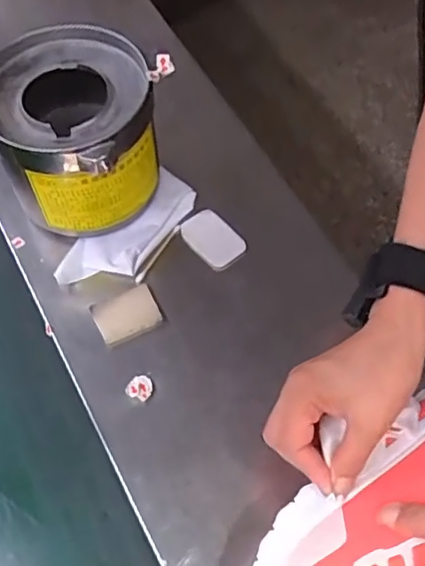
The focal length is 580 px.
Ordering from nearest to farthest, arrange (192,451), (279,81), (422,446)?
(422,446), (192,451), (279,81)

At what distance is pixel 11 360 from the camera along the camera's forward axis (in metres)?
0.496

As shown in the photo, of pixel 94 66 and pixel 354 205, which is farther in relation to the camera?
pixel 354 205

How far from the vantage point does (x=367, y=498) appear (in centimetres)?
35.2

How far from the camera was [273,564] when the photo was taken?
1.096 ft

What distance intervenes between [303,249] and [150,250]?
13.9cm

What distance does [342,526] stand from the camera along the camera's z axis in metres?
0.341

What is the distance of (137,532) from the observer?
0.430 meters

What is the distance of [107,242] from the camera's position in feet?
1.764

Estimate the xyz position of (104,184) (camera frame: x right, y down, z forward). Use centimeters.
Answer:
(-8.9, -7.9, 49.1)

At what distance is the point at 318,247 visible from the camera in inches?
21.11

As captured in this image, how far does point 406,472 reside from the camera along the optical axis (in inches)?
14.15

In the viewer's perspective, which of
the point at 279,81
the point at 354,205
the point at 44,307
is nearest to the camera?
the point at 44,307

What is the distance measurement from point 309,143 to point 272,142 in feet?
0.376

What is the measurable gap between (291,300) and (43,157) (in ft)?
0.774

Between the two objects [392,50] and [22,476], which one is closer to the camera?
[22,476]

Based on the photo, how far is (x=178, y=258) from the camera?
54.0cm

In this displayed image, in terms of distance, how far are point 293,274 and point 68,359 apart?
0.697ft

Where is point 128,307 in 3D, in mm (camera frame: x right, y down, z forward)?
(-73, 22, 504)

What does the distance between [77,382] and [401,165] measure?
1272 millimetres

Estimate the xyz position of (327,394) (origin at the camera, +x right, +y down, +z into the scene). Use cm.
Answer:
(6.9, 6.7, 34.2)

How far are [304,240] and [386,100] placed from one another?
3.916ft

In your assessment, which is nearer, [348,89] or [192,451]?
[192,451]
